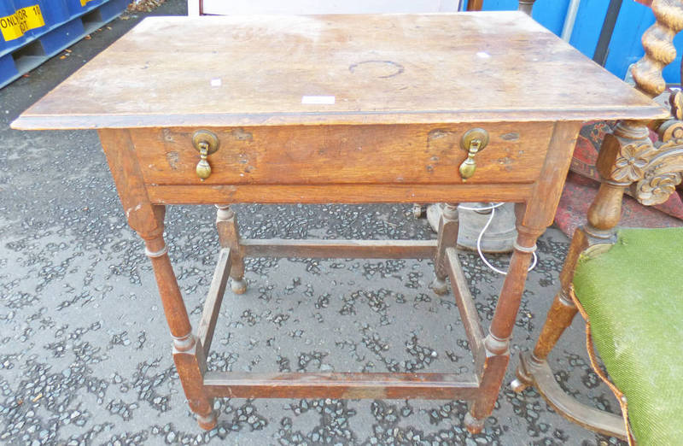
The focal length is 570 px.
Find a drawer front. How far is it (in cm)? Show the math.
Position in the image: (342, 153)
Opposite edges: (137, 156), (544, 153)
Size in the image = √((544 − 137)² + (156 − 153)²) = 407 px
True size ≈ 53.7 cm
Distance = focal length × true size / size in the image = 570 × 53.7 / 407 = 75.2 cm
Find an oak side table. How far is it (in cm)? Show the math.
Position in the image: (340, 155)
Opposite edges: (12, 125), (662, 114)
Size in the image = √((662 − 12)² + (125 − 114)²) = 650 px
True size ≈ 89.6 cm
Distance = focal length × true size / size in the image = 570 × 89.6 / 650 = 78.6 cm
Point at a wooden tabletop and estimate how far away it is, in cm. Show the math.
Position in the image: (335, 73)
Opposite edges: (13, 124), (648, 98)
Size in the image = √((648 − 13)² + (124 − 98)²) = 636 px
True size ≈ 89.3 cm
Distance = focal length × true size / size in the image = 570 × 89.3 / 636 = 80.0 cm
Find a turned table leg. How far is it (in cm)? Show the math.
Position in the image: (518, 271)
Opposite edges: (472, 432), (569, 122)
Size in the image = √((569 − 472)² + (432 − 122)²) = 325 px
True size ≈ 49.1 cm
Distance = focal length × true size / size in the image = 570 × 49.1 / 325 = 86.1 cm
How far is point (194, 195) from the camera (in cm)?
79.8
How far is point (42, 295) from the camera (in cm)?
136.0
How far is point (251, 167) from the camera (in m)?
0.762
